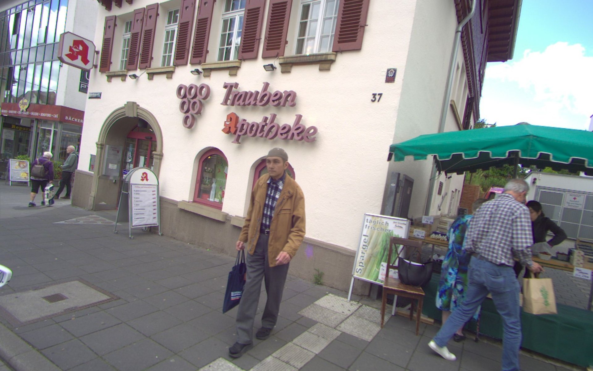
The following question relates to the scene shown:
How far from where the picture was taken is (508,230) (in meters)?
2.67

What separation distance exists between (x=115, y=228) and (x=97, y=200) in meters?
2.30

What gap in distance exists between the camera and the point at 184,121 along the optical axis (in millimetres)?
6536

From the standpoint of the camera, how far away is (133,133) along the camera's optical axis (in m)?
8.80

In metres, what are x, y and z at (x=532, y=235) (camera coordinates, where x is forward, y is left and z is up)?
(2.55, -1.96, -0.33)

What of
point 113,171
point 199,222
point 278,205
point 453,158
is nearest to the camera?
point 278,205

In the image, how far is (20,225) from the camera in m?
6.29

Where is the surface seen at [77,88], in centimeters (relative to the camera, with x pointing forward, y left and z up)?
(1629, 1175, 539)

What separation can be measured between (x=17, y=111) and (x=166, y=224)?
55.8ft

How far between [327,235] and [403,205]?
1219 mm

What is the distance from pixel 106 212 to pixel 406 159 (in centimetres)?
850

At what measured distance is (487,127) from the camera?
4242 mm

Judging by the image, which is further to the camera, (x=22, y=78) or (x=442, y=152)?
(x=22, y=78)

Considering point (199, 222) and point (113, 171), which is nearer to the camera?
point (199, 222)

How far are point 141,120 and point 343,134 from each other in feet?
19.3

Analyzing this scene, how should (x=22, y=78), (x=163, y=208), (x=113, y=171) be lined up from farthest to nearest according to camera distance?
(x=22, y=78)
(x=113, y=171)
(x=163, y=208)

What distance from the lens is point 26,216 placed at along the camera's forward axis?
703 centimetres

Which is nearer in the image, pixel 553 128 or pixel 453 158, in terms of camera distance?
pixel 453 158

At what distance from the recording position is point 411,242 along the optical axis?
3802 millimetres

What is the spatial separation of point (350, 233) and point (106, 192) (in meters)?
7.63

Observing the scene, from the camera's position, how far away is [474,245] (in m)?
2.90

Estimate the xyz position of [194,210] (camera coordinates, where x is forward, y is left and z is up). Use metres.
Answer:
(6.23, 2.11, -0.33)

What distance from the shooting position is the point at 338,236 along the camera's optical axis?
4.70 m
